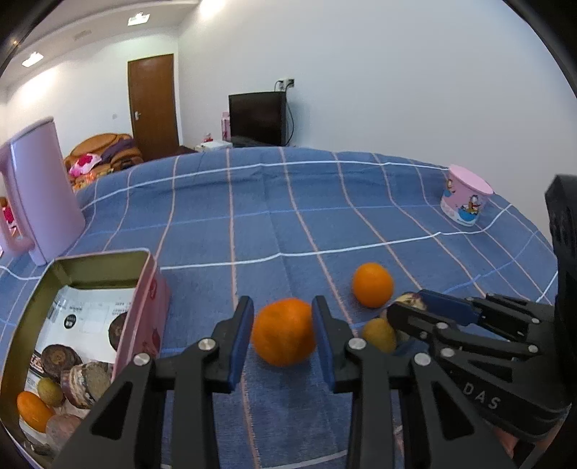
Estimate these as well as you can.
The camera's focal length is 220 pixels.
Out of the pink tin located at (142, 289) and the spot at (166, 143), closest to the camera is the pink tin located at (142, 289).
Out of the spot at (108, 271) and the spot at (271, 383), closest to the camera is the spot at (271, 383).
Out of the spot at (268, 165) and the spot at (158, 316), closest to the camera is the spot at (158, 316).
